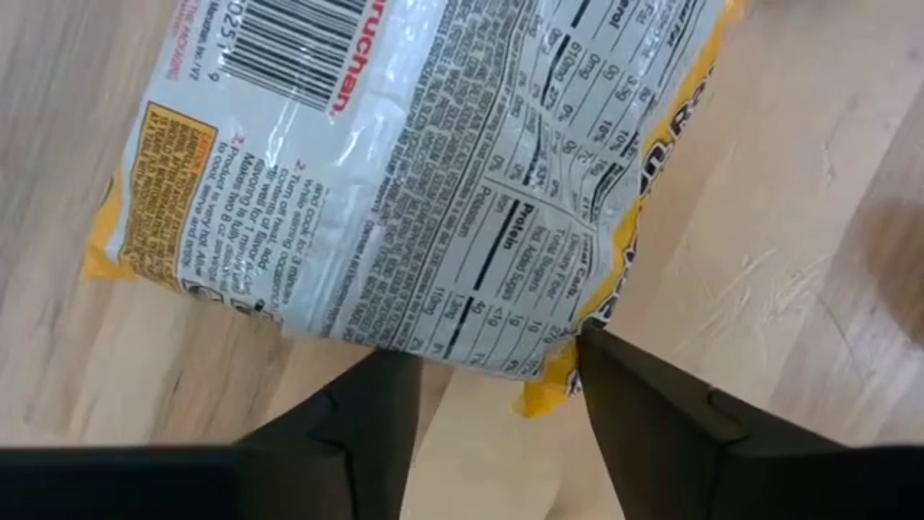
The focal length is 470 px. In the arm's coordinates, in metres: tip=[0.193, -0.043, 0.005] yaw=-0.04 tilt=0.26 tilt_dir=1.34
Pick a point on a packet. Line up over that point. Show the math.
Packet: pixel (546, 389)
Going straight down, the gripper lands at: (508, 346)
Gap right in the image ~ 0.008 m
Gap up in the image ~ -0.009 m
Image right, in the arm's axes = (cos(yaw), sin(yaw)) = (cos(-0.04), sin(-0.04)) = (0.999, -0.040)
Image up, in the arm's axes = (-sin(yaw), cos(yaw)) = (0.040, 0.999)
Move = gap right * image right + gap up * image up = 0.008 * (0.999, -0.040) + (-0.009) * (0.040, 0.999) = (0.008, -0.009) m
New position = tip + move = (0.193, -0.043) + (0.008, -0.009) = (0.201, -0.052) m
Distance to move = sqrt(0.008**2 + (-0.009)**2) = 0.012 m
Lined up to begin with (within 0.02 m)? 0.012 < 0.02, so yes
